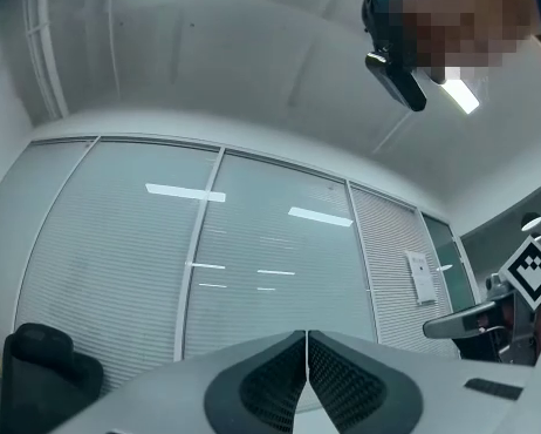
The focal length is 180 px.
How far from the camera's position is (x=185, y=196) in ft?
3.517

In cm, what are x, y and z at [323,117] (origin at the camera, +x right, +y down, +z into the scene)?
(67.7, -138.9, 226.8)

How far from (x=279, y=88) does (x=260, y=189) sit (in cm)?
162.5

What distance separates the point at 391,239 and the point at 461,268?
5.248 feet

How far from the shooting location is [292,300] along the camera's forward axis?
85.7 centimetres

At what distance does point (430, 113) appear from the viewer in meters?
1.798

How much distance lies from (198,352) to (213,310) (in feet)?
0.668

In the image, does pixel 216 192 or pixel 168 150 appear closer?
pixel 216 192

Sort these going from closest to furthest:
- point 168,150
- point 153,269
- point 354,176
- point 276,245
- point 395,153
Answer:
1. point 153,269
2. point 276,245
3. point 168,150
4. point 354,176
5. point 395,153

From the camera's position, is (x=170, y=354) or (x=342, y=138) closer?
(x=170, y=354)

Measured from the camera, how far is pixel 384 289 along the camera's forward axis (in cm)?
101.6

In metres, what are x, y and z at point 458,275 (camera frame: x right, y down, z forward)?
(2.363, 0.653, 1.389)

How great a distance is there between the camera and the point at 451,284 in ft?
4.109

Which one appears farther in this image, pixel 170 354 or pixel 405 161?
pixel 405 161

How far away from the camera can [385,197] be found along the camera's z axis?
1645 mm

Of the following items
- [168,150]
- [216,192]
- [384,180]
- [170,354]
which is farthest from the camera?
[384,180]

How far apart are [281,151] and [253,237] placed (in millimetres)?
890

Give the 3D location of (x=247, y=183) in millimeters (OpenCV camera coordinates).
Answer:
(-159, -231, 1248)

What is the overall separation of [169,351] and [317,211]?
1.204 metres

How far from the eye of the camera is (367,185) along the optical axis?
1.597 m

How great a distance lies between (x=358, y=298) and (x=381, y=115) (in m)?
2.488

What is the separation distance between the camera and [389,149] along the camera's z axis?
2.238 metres

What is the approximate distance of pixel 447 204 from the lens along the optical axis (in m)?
2.124
